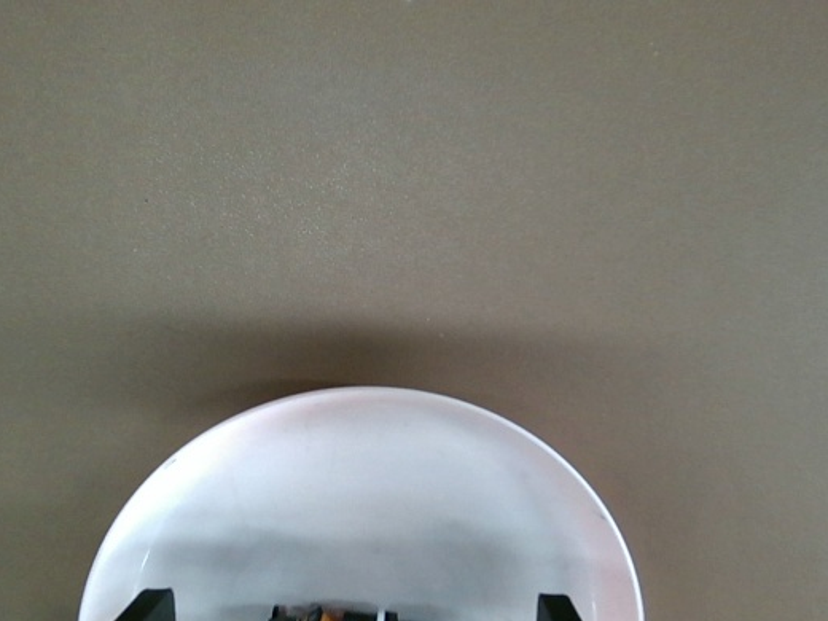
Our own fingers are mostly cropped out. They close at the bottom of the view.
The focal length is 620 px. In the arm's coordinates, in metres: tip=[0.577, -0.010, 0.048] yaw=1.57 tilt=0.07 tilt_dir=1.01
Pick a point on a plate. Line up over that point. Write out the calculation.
Plate: pixel (410, 502)
Going straight down, the gripper lands at: (360, 539)
Gap right in the picture ≈ 0.016 m
Gap up in the picture ≈ 0.013 m
Picture right, in the arm's axes = (cos(yaw), sin(yaw)) = (cos(1.57), sin(1.57)) = (0.001, 1.000)
Picture up, in the arm's axes = (-sin(yaw), cos(yaw)) = (-1.000, 0.001)
Move = gap right × picture right + gap up × picture up = 0.016 × (0.001, 1.000) + 0.013 × (-1.000, 0.001) = (-0.013, 0.016) m
Goal = tip + move = (0.577, -0.010) + (-0.013, 0.016) = (0.564, 0.006) m
Length of the move = √((-0.013)² + 0.016²) = 0.021 m
Lined up already (within 0.02 m)? 0.021 ≥ 0.02, so no
